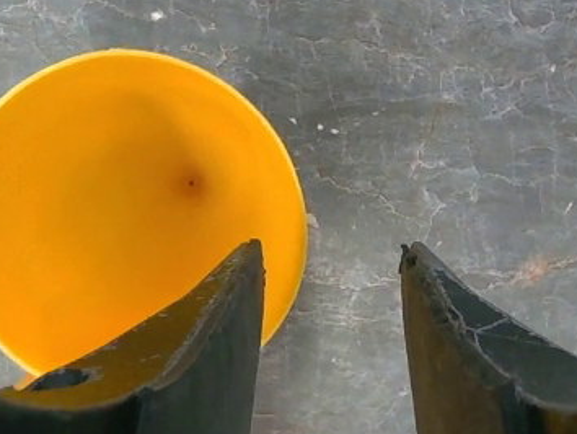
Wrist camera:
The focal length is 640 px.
Which would the camera see as farther away: the spot at pixel (466, 103) or the spot at pixel (512, 392)? spot at pixel (466, 103)
Tell me if the spot at pixel (136, 389) is nearer to the camera than 7in. (Y/N) Y
From the spot at pixel (512, 392), how far is the spot at pixel (72, 250) (inches)? 6
Which is closer to the camera if you compare the spot at pixel (517, 172) and the spot at pixel (72, 250)? spot at pixel (72, 250)
So how far is the spot at pixel (136, 389) from the spot at pixel (290, 299) (inches)? 3
depth of the spot at pixel (199, 85)
(Unit: inches) 6
